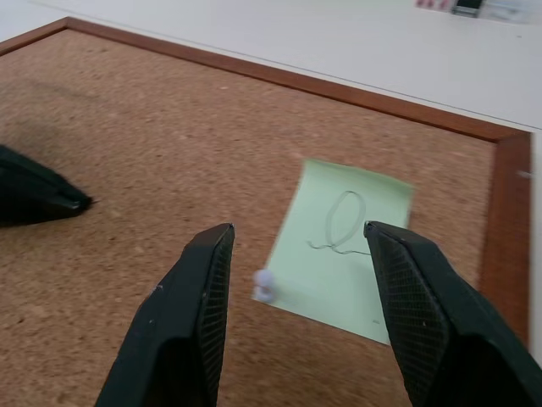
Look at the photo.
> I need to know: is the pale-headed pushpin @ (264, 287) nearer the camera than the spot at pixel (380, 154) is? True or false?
true
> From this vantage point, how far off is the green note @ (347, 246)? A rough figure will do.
140mm
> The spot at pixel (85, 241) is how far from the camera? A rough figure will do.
142mm
